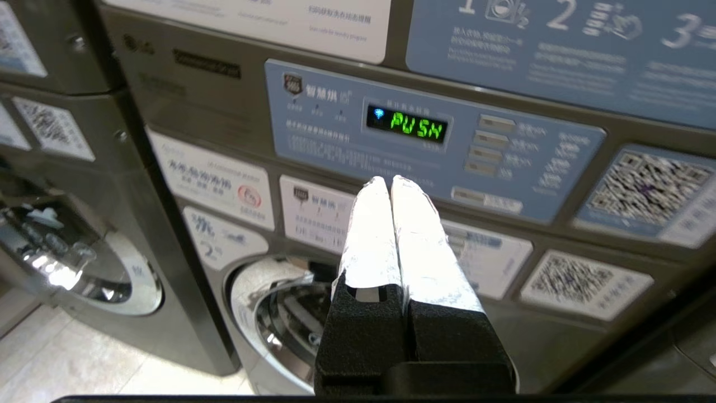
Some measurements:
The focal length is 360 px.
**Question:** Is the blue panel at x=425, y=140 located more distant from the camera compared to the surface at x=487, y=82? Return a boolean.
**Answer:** True

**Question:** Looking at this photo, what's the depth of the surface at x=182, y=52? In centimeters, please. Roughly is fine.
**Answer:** Approximately 34 cm

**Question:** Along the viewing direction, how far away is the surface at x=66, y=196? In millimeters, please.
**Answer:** Approximately 664 mm

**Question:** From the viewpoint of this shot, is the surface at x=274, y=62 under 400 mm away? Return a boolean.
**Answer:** True

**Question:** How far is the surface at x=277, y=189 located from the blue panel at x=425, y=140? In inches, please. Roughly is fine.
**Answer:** Approximately 8 in

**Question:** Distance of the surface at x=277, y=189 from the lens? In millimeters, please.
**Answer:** Approximately 425 mm

